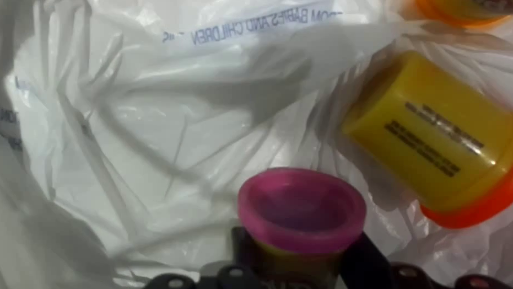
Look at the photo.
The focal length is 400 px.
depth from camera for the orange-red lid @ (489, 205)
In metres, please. Approximately 0.141 m.
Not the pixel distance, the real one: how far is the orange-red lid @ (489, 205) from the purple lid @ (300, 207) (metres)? Approximately 0.067 m.
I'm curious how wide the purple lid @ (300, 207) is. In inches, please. Approximately 1.9 in.
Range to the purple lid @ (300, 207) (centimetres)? Approximately 17.1 cm.
